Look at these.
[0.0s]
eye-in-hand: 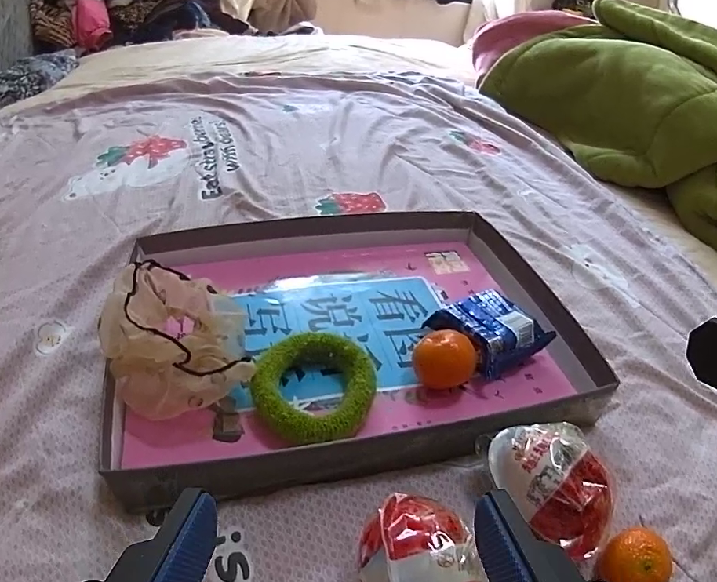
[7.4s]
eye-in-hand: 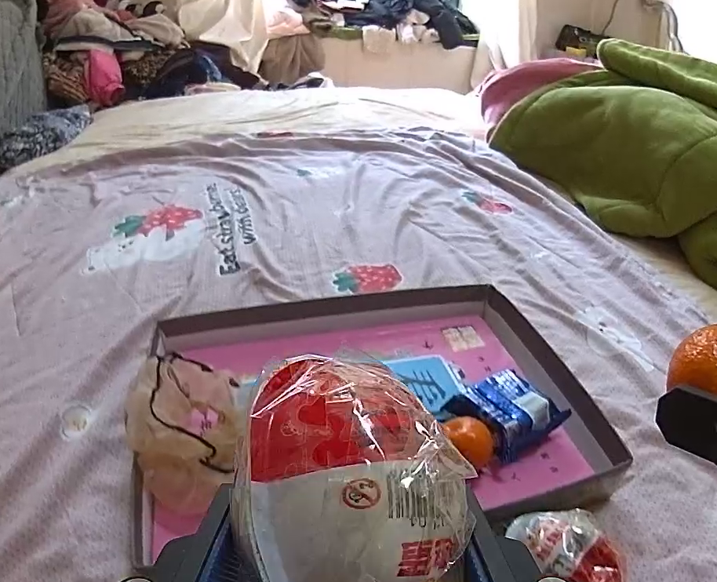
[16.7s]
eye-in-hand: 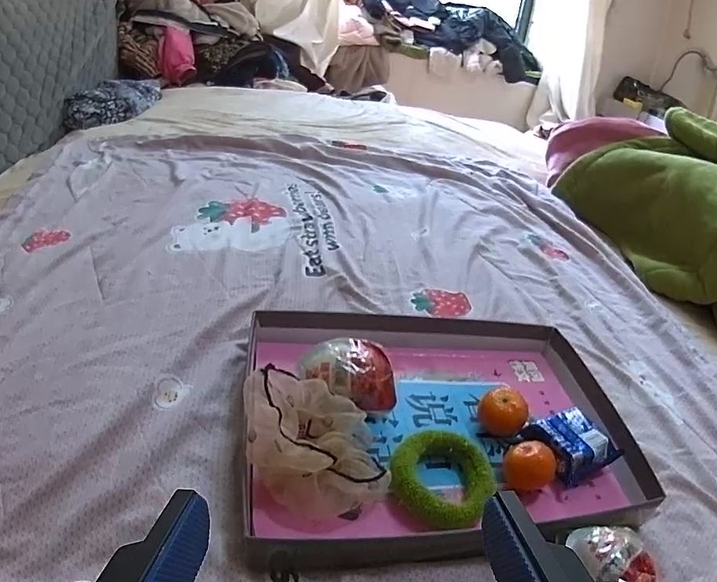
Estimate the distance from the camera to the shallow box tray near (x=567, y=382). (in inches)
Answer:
~16.8 inches
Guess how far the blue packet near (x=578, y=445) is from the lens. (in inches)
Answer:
~12.7 inches
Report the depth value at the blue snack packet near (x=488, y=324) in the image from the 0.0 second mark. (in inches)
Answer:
~11.9 inches
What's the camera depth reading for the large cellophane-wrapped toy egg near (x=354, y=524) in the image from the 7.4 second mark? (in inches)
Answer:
~3.0 inches
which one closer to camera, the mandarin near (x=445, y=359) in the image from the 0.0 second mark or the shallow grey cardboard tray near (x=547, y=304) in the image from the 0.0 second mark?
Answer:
the mandarin
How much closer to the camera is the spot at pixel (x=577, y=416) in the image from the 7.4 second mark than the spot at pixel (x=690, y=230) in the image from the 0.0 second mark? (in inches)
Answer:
10.7 inches
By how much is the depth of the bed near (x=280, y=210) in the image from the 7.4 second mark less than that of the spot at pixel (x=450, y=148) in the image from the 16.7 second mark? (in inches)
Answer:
23.1 inches
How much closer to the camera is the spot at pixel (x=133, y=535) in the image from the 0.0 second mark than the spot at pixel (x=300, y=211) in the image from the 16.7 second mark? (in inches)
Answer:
18.1 inches
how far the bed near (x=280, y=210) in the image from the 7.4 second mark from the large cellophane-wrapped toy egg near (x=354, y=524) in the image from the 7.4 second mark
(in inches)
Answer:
~22.5 inches
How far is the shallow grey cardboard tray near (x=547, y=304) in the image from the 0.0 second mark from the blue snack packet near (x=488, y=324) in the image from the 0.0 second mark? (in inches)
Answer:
~2.8 inches
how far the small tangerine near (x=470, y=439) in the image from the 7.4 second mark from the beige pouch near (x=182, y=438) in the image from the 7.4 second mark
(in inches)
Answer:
~6.6 inches
